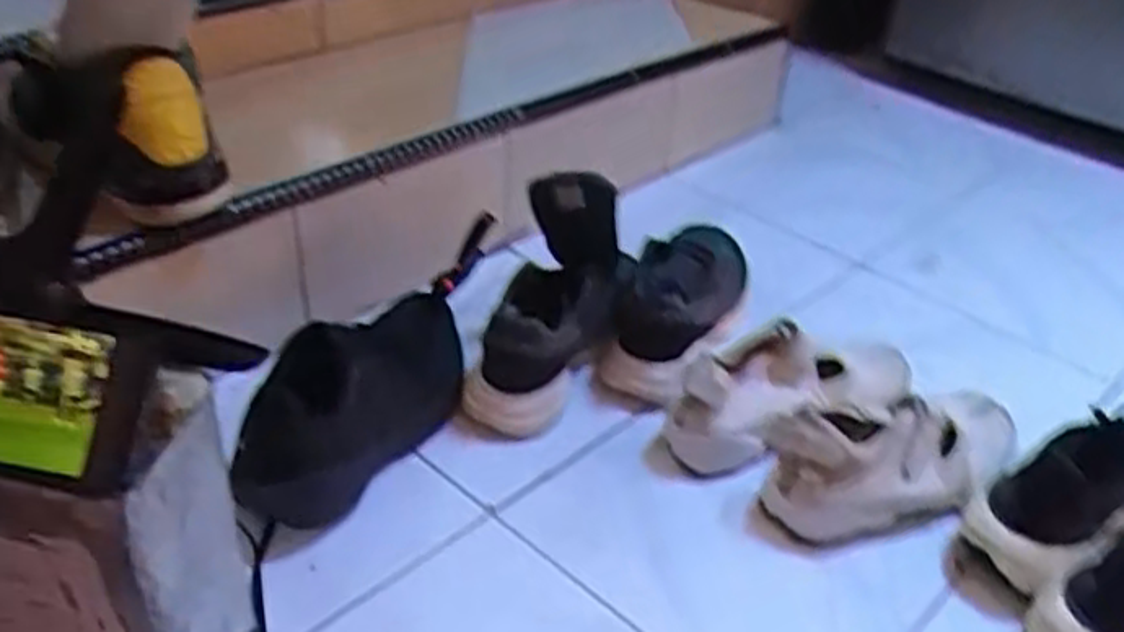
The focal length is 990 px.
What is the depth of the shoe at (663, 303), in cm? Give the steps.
Opposite edges: (716, 227), (638, 399)
True size across the line of sight: about 20.0 cm
Apparent size = sqrt((716 - 638)^2 + (399 - 227)^2) = 189 px
Depth = focal length * true size / apparent size = 990 * 20.0 / 189 = 104.8 cm
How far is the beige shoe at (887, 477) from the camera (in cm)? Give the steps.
Opposite edges: (762, 486), (1015, 452)
True size across the line of sight: about 21.8 cm
Apparent size = sqrt((1015 - 762)^2 + (486 - 452)^2) = 255 px
Depth = focal length * true size / apparent size = 990 * 21.8 / 255 = 84.6 cm
